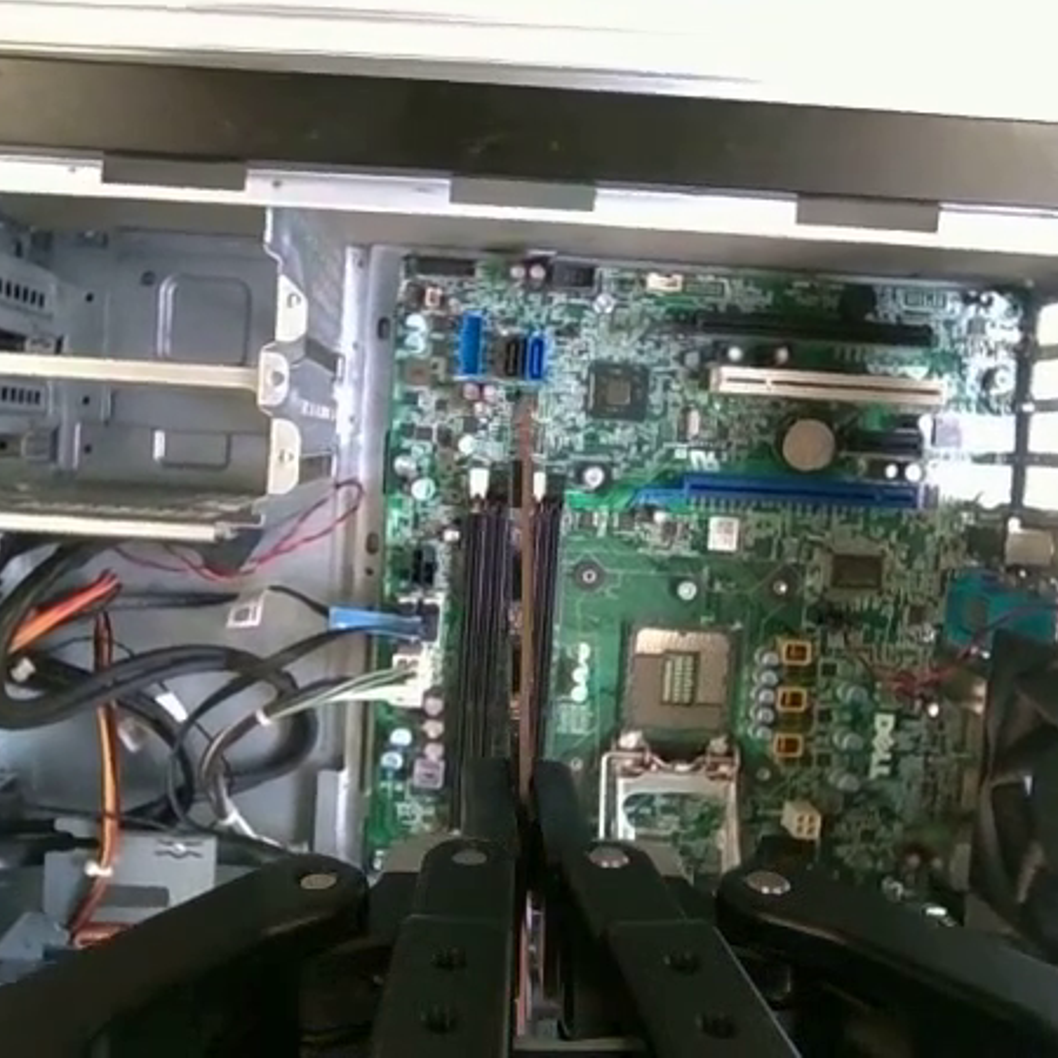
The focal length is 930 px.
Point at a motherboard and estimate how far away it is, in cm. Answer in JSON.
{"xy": [692, 518], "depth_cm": 35.9}
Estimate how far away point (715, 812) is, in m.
0.365
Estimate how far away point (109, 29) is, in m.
0.360
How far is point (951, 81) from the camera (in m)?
0.364
